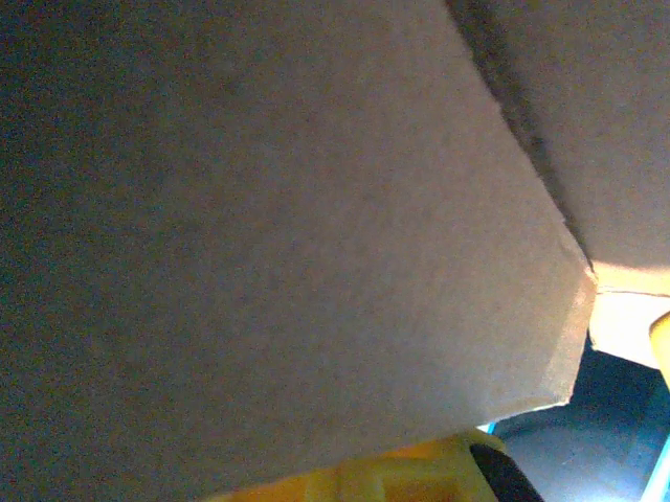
How distant is pixel (473, 448) from pixel (664, 320)? In cm, please. Return JSON.
Answer:
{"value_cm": 9.0}
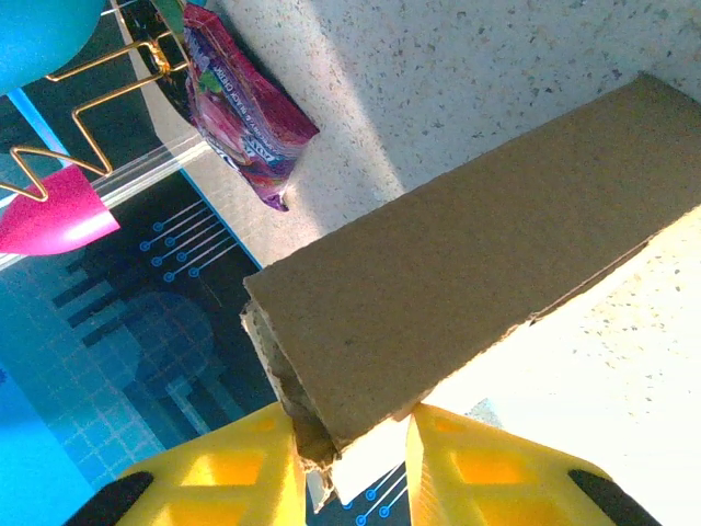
How distant is pixel (532, 475) from pixel (569, 180)? In cm, please. Return JSON.
Answer:
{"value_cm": 7.5}
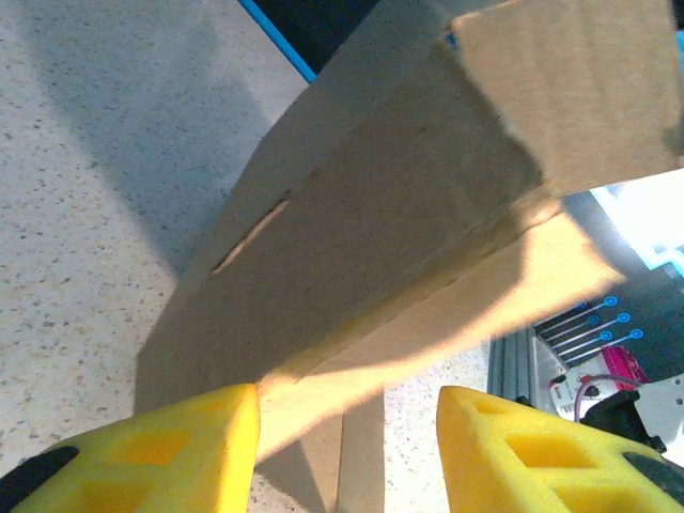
How distant is pixel (93, 424) from pixel (90, 122)? In cm, please. Return JSON.
Answer:
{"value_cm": 21.2}
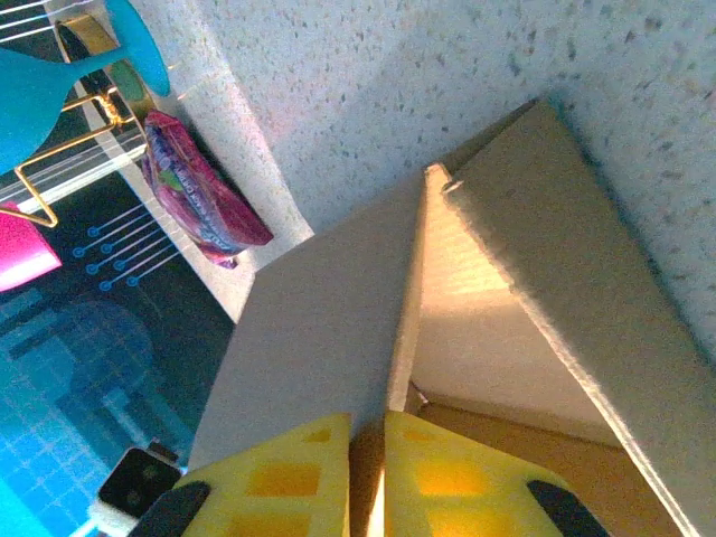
How distant is pixel (143, 138) from pixel (688, 490)? In cm, please. Return JSON.
Answer:
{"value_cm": 46.6}
